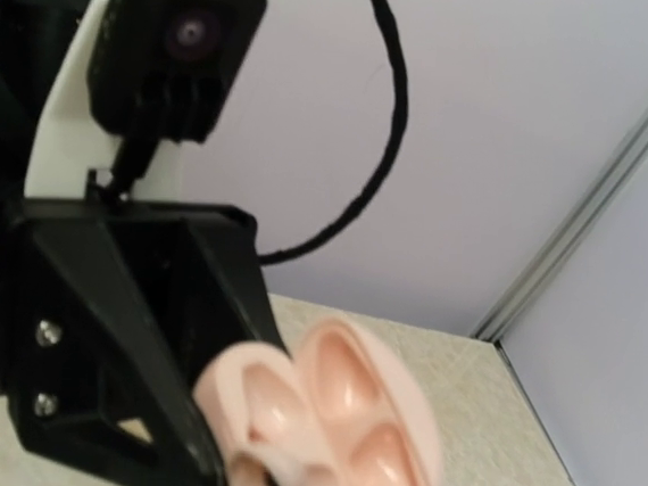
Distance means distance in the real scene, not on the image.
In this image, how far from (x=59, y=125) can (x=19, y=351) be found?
0.063 metres

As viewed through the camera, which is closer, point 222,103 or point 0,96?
point 222,103

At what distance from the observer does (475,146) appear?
0.725 metres

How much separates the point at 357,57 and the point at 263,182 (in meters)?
0.184

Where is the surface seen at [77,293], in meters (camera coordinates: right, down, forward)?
(-0.054, 0.011, 0.121)

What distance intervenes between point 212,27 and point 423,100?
22.23 inches

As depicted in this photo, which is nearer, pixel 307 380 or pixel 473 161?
pixel 307 380

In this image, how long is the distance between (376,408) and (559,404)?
0.797 metres

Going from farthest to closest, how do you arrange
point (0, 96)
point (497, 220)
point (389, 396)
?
point (497, 220), point (0, 96), point (389, 396)

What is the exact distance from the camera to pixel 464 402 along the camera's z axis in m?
0.739

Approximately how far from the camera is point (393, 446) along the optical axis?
0.105 metres

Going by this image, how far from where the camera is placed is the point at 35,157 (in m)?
0.153

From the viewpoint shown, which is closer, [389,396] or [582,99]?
[389,396]

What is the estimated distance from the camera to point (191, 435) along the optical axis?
0.107 meters

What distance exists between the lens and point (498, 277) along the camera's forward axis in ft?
2.937

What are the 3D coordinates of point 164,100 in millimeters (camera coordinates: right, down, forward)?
(-39, -35, 137)

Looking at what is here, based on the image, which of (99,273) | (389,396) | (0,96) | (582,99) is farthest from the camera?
(582,99)

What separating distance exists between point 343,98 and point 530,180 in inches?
12.21

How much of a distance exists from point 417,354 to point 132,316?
2.259 feet

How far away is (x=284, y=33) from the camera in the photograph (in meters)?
0.576

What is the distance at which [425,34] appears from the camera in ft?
2.011

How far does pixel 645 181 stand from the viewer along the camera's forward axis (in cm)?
76.2

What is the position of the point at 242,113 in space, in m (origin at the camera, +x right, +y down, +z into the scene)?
(-0.089, -0.142, 0.622)
